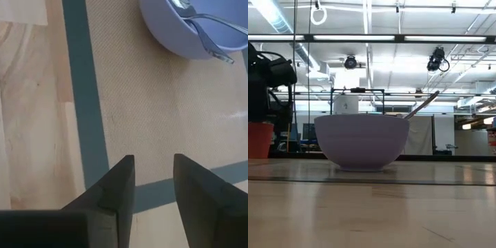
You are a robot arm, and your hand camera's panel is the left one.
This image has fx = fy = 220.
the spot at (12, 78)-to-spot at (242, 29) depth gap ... 3.2cm
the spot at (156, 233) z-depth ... 22.4cm
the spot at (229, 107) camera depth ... 30.6cm
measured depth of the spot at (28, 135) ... 19.7cm
